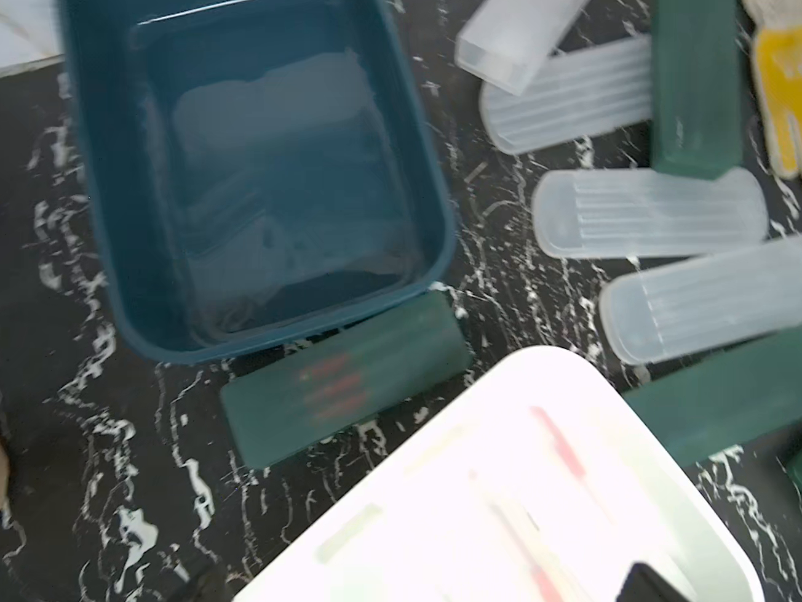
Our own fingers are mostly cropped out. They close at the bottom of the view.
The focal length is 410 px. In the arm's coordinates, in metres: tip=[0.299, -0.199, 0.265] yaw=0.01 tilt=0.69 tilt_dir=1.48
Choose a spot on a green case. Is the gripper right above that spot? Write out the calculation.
Green case: pixel (751, 389)
Going straight down, the gripper lands at: (406, 490)
Error right in the image ~ 0.295 m
Error up in the image ~ 0.075 m
Image right, in the arm's axes = (cos(yaw), sin(yaw)) = (cos(0.01), sin(0.01)) = (1.000, 0.010)
Image up, in the arm's axes = (-sin(yaw), cos(yaw)) = (-0.010, 1.000)
Move = error right * image right + error up * image up = 0.295 * (1.000, 0.010) + 0.075 * (-0.010, 1.000) = (0.294, 0.078) m
Goal = tip + move = (0.299, -0.199) + (0.294, 0.078) = (0.593, -0.121) m
Length of the move = sqrt(0.294**2 + 0.078**2) = 0.304 m
Lined up (within 0.02 m)? 0.304 >= 0.02, so no
